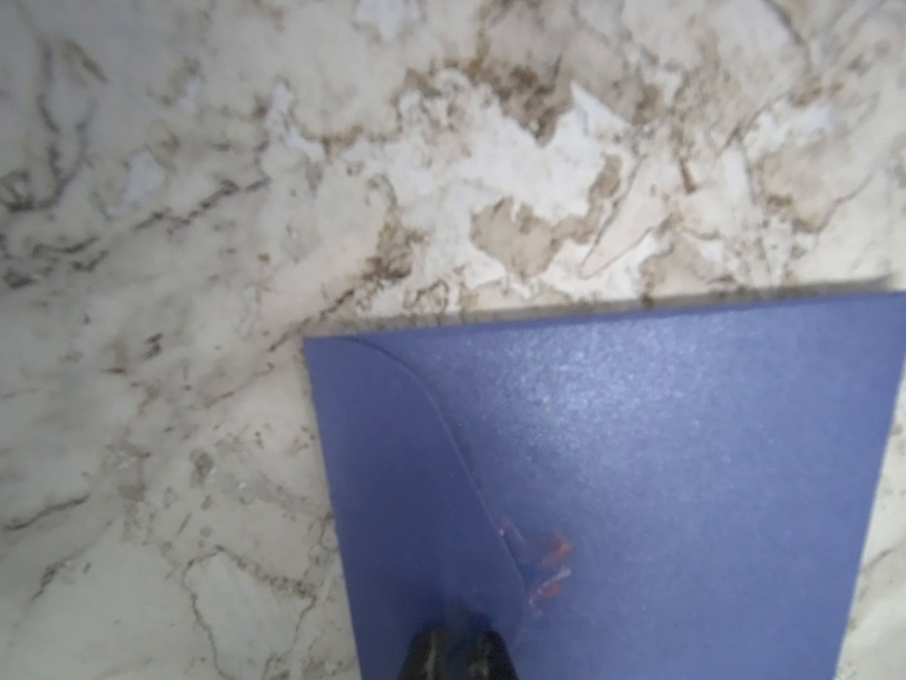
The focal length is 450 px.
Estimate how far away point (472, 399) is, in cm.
8.2
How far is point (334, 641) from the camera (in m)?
0.094
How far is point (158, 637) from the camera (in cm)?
9.2
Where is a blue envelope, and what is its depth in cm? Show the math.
Pixel: (602, 485)
Edge pixels: (344, 571), (865, 531)
Size in pixels = √((865 - 344)² + (571 - 531)²) = 523 px
Actual size ≈ 11.0 cm
Depth = focal length × actual size / size in pixels = 450 × 11.0 / 523 = 9.5 cm
